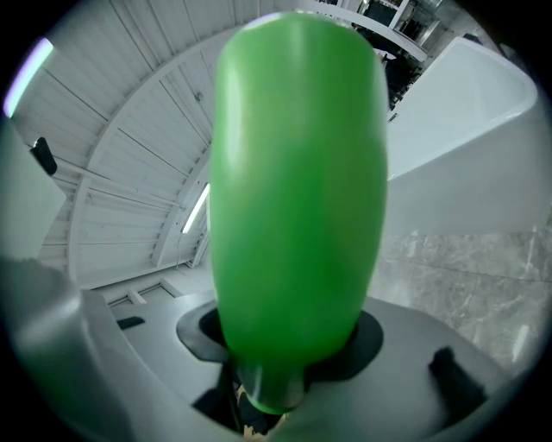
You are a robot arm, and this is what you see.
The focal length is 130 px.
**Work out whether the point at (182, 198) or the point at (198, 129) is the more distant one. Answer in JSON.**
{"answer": "point at (182, 198)"}

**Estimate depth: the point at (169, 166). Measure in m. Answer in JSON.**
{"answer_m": 1.72}

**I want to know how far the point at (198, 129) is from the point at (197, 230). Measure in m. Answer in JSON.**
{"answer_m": 2.67}

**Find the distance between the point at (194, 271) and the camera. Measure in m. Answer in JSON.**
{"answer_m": 3.19}

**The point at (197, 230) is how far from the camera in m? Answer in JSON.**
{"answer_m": 3.45}

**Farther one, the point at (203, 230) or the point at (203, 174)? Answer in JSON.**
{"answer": "point at (203, 230)"}

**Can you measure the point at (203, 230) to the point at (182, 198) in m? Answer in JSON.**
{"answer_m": 1.52}

